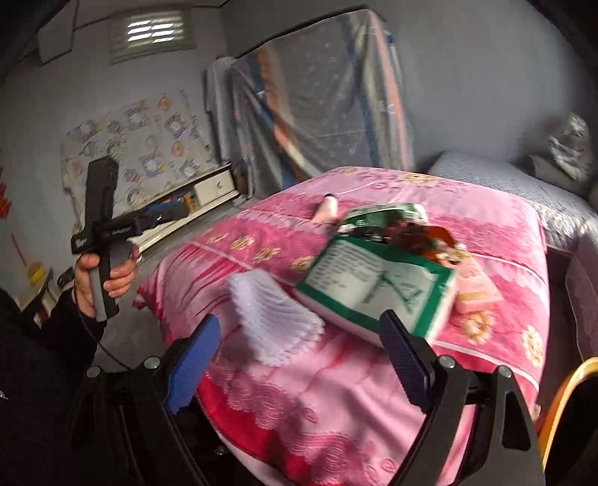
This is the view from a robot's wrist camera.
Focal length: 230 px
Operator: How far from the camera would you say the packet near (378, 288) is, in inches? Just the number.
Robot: 8.2
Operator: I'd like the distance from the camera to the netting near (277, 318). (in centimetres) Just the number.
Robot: 23.2
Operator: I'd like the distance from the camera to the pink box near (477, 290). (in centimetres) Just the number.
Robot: 19.7
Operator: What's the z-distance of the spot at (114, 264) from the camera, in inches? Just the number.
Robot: 9.1
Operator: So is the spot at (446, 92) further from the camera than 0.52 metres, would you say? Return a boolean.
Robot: true
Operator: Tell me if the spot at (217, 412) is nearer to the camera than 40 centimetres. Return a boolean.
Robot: true
